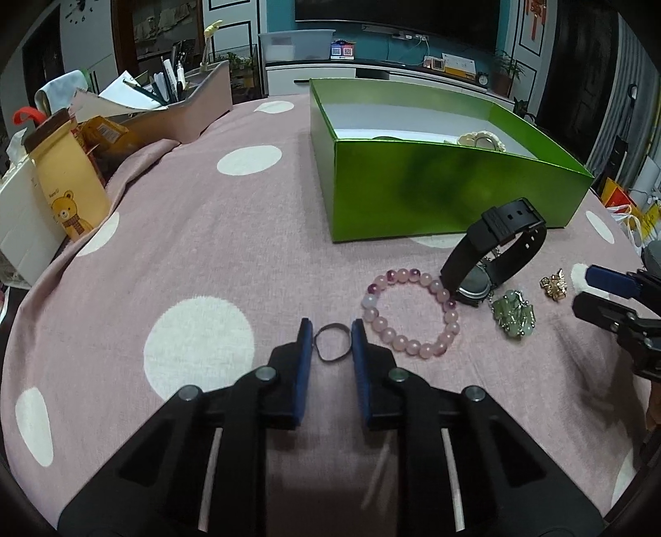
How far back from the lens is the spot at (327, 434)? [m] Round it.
0.10

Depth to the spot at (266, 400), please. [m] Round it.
0.07

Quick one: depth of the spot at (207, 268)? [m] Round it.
0.16

